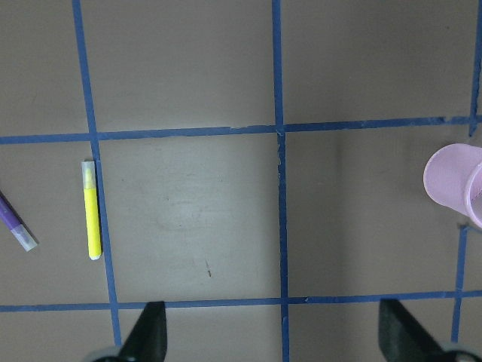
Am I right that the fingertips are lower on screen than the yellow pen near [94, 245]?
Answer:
yes
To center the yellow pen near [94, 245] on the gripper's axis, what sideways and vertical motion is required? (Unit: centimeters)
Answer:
21.4 centimeters left, 6.2 centimeters down
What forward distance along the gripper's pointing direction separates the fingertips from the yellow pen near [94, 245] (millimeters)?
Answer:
301 millimeters
